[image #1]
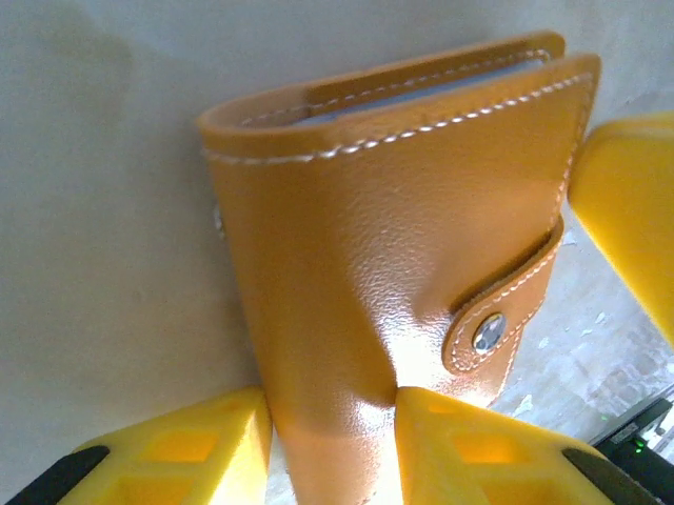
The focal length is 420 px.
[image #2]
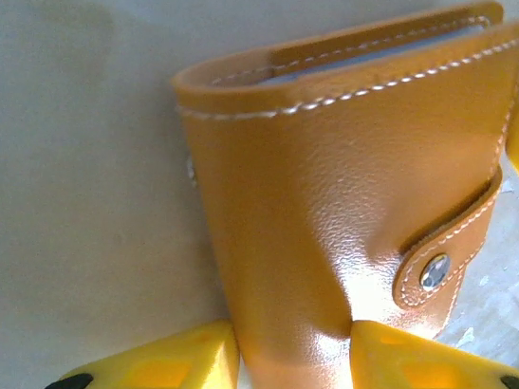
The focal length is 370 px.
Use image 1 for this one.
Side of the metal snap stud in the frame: right.
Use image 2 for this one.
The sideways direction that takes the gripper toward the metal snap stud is right.
